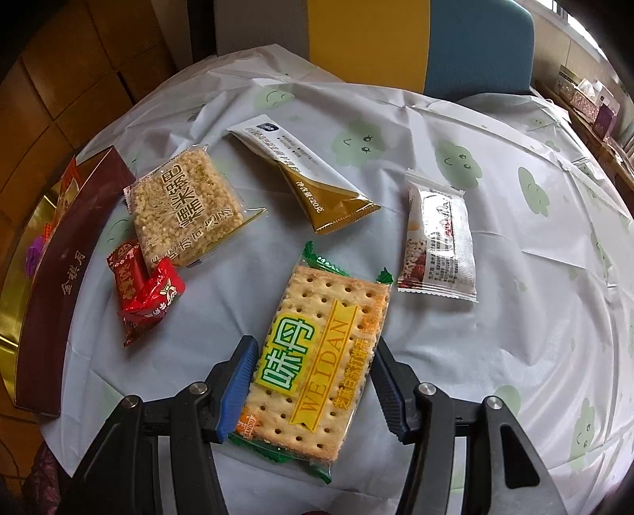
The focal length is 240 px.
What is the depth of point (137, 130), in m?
0.280
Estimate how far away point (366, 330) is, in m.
0.105
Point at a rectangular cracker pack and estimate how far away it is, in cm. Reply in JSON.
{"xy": [317, 357], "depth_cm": 10.1}
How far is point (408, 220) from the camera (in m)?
0.147
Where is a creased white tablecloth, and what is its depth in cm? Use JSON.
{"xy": [515, 317], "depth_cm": 11.3}
